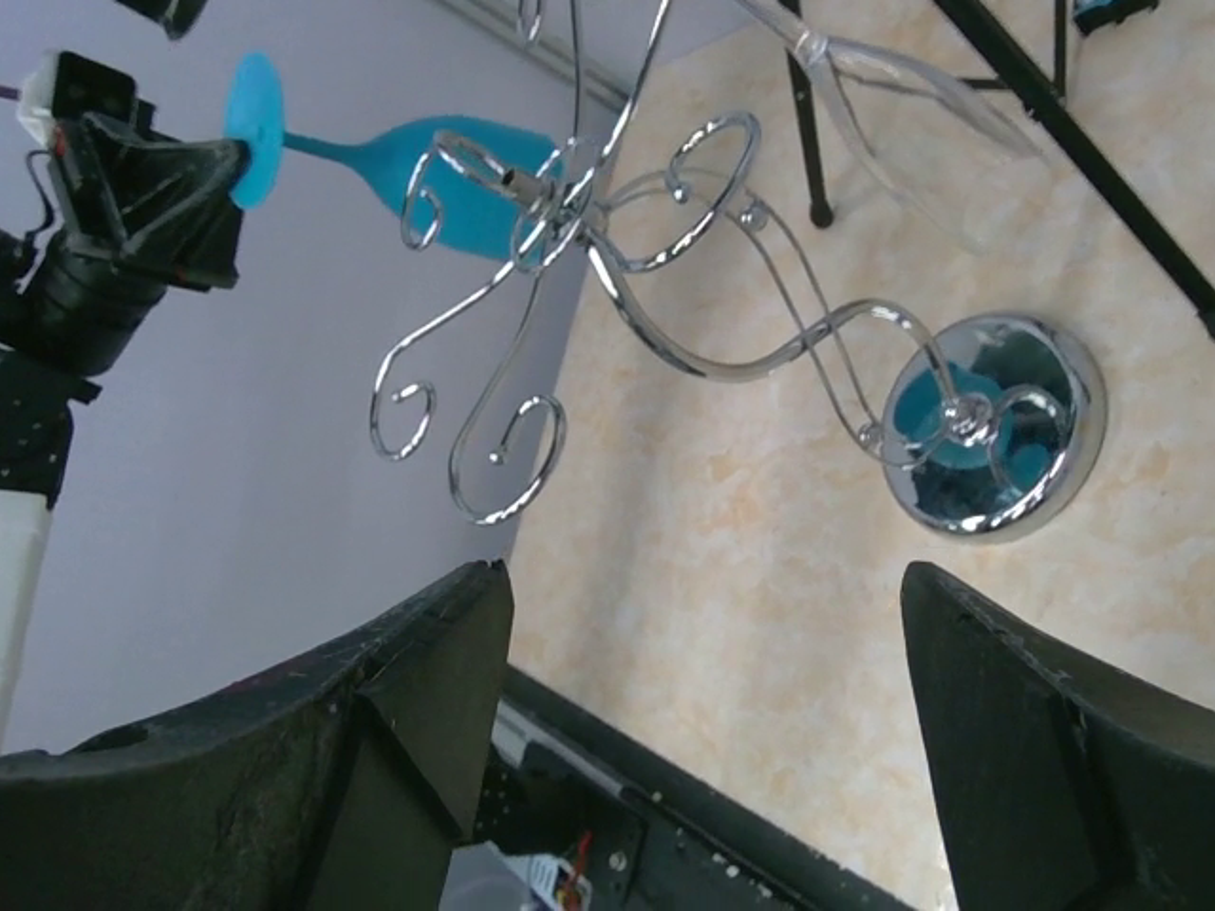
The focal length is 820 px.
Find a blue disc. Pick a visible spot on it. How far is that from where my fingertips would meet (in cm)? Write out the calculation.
Where the fingertips would meet: pixel (700, 574), depth ≈ 14.9 cm
Blue disc: pixel (255, 112), depth ≈ 40.1 cm
Forward = object depth − fingertip depth = 40.1 − 14.9 = 25.2 cm
Right of the fingertips ≈ -22.7 cm
Down from the fingertips ≈ -19.3 cm
Distance = √(forward² + right² + down²) = √(25.2² + (-22.7)² + (-19.3)²) = 39.0 cm
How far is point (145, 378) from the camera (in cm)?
74.8
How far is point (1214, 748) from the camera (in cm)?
6.9
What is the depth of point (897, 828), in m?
0.50
